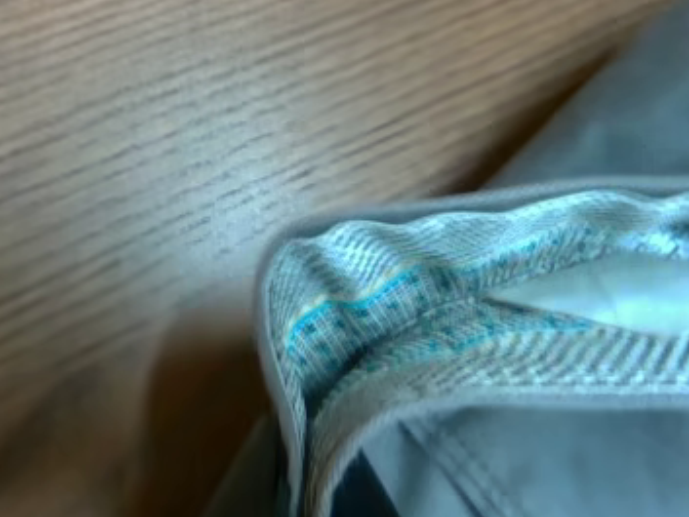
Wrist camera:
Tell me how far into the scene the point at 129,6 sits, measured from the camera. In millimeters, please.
The depth is 142 mm.
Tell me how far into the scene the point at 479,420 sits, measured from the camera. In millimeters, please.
The depth is 146 mm.
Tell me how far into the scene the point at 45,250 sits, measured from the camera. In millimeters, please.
The depth is 130 mm.
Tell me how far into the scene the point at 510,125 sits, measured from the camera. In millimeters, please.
The depth is 168 mm.
